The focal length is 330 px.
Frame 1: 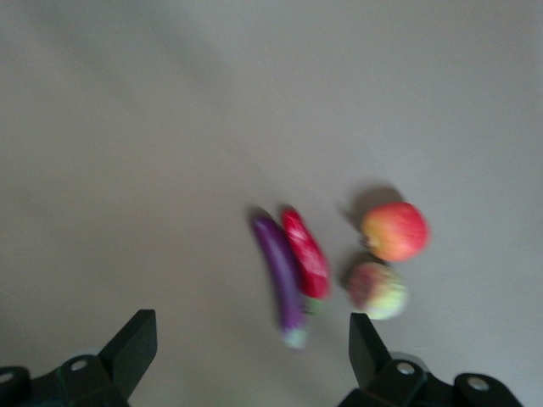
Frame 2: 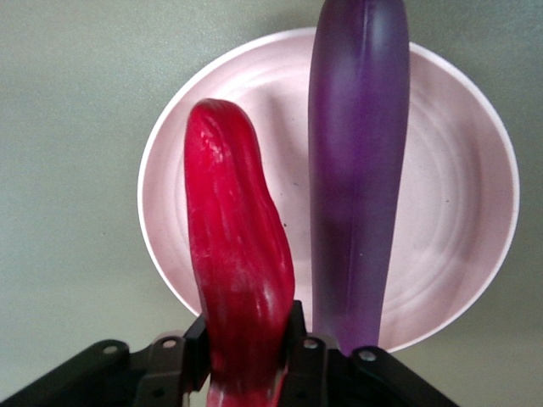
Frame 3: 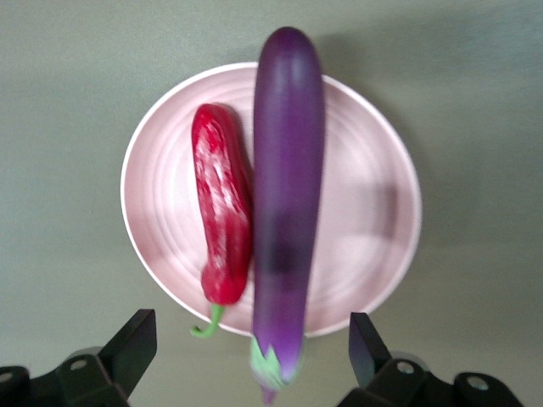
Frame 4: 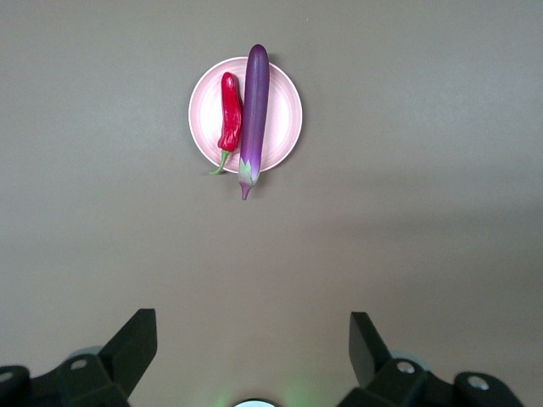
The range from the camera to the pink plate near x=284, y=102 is 0.586 meters.
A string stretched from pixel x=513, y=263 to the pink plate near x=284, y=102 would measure 0.548 meters.
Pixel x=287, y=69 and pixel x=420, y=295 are 0.508 meters apart.
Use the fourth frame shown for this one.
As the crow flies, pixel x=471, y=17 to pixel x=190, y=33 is 0.486 meters.
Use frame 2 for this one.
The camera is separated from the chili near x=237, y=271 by 0.113 meters.
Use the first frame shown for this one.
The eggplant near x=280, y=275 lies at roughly 0.468 meters from the camera.
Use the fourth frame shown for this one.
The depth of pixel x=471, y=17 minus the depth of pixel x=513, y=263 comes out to -0.085 meters.
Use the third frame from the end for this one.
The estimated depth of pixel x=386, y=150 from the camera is 0.122 meters.
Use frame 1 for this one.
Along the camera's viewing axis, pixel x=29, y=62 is 0.392 meters out.
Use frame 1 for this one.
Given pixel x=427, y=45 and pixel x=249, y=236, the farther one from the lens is pixel x=249, y=236.
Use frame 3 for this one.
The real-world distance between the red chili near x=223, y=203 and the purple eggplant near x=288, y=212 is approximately 0.046 meters.
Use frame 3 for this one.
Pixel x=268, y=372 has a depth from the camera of 0.221 meters.
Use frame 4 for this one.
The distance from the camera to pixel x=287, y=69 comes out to 0.581 meters.
